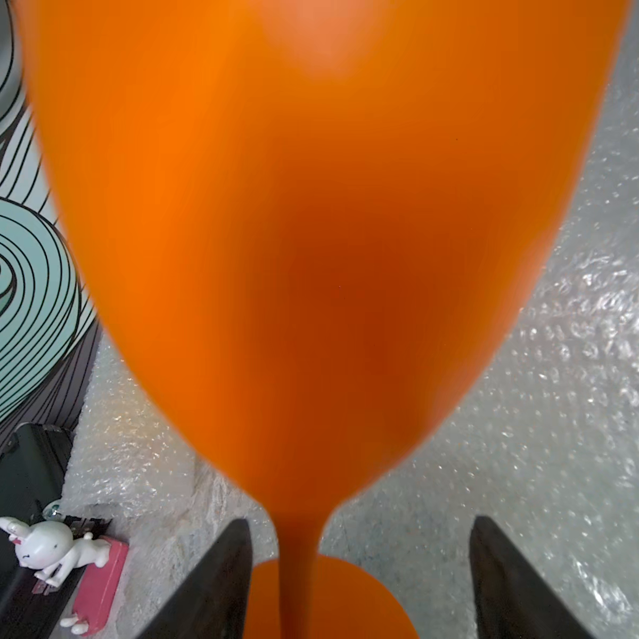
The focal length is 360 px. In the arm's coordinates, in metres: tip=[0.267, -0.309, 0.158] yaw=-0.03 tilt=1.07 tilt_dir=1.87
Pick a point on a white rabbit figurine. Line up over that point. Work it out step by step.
White rabbit figurine: pixel (47, 549)
Spot straight below the gripper: (358, 527)
Gap right in the image ≈ -0.363 m
Gap up in the image ≈ -0.008 m
Image right, in the arm's axes = (cos(yaw), sin(yaw)) = (cos(-0.03), sin(-0.03)) = (1.000, -0.030)
Image up, in the arm's axes = (-sin(yaw), cos(yaw)) = (0.030, 1.000)
Move = gap right × image right + gap up × image up = -0.363 × (1.000, -0.030) + (-0.008) × (0.030, 1.000) = (-0.363, 0.003) m
Target = tip + move = (0.267, -0.309) + (-0.363, 0.003) = (-0.096, -0.306) m
Distance to move = √((-0.363)² + 0.003²) = 0.363 m
Lined up to begin with (within 0.02 m)? 0.363 ≥ 0.02, so no
